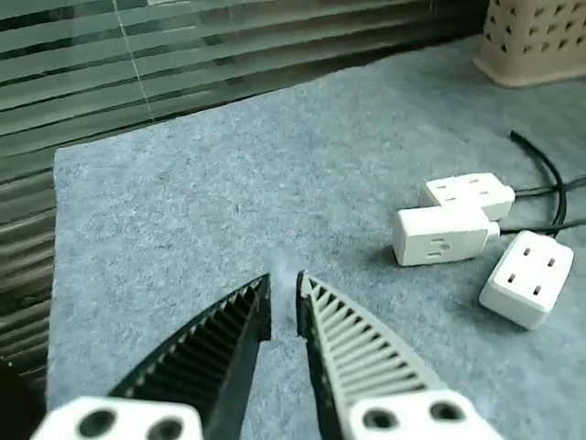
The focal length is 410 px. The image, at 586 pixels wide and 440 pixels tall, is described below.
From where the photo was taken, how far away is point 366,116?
1.074 ft

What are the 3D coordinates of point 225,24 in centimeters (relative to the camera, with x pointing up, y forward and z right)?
(19.1, 40.2, -6.5)

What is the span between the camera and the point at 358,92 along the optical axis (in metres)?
0.353

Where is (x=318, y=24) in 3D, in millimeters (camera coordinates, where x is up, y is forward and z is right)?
(203, 429, 26)

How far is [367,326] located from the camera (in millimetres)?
101

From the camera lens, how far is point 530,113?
312 millimetres

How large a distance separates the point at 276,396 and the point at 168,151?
0.207m

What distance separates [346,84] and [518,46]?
14.3 centimetres

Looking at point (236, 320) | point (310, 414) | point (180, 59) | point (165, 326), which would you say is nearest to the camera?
point (236, 320)

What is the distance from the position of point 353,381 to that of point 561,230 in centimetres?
20.7

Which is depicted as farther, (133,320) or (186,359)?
(133,320)

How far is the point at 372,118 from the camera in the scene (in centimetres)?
32.5

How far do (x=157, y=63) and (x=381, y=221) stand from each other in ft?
0.941

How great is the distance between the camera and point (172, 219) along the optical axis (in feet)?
0.884

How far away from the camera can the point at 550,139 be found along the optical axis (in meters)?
0.288

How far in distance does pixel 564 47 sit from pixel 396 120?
166mm

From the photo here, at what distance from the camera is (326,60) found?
456 mm

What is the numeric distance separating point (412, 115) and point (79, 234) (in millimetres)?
254

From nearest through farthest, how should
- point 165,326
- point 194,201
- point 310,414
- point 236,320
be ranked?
point 236,320
point 310,414
point 165,326
point 194,201

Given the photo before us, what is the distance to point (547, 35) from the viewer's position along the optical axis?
337mm

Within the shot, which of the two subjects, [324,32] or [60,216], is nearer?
[60,216]

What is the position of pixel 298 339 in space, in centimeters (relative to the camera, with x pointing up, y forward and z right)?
(-5.8, 20.5, 0.3)
